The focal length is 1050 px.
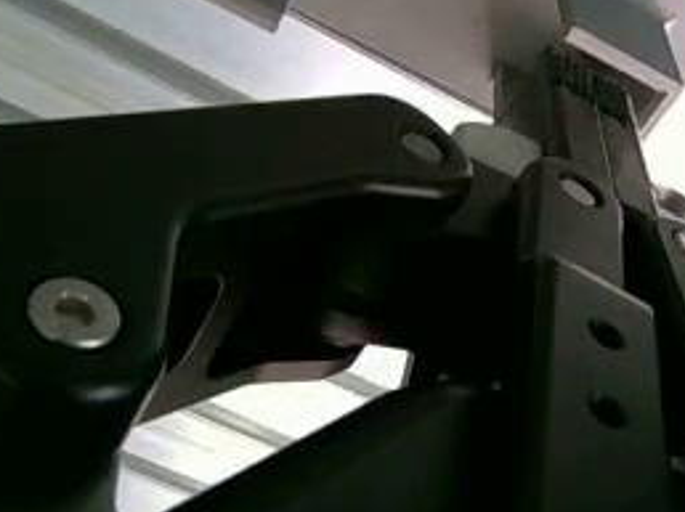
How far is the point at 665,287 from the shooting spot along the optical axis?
11.9 cm

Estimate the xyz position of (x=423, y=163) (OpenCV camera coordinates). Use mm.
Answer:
(9, -10, 115)

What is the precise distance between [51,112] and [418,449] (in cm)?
26.9

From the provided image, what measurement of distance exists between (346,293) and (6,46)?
0.761 feet

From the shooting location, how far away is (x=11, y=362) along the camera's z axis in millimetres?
74

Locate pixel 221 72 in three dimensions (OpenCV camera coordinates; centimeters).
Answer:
(-3.5, -5.4, 31.2)

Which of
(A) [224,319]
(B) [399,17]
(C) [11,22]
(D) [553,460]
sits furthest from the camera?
(C) [11,22]

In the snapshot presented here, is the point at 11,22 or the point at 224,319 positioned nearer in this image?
the point at 224,319

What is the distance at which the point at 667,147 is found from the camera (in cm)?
30.9

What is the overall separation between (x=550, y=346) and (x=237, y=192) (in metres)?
0.032

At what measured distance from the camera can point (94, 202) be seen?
90 millimetres

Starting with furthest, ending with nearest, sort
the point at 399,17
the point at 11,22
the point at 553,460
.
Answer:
the point at 11,22, the point at 399,17, the point at 553,460

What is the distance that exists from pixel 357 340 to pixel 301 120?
0.025 meters

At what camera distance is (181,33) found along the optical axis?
30.5 cm

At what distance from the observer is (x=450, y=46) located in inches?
11.49

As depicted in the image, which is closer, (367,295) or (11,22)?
(367,295)

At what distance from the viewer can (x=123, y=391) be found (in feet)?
0.248

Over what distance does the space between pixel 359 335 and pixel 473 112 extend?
0.673ft

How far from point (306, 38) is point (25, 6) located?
0.080 m

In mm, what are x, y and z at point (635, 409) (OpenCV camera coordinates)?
(25, 13, 87)

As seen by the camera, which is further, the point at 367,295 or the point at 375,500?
the point at 367,295

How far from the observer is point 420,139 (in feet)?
0.395

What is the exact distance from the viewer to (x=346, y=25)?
0.959 feet
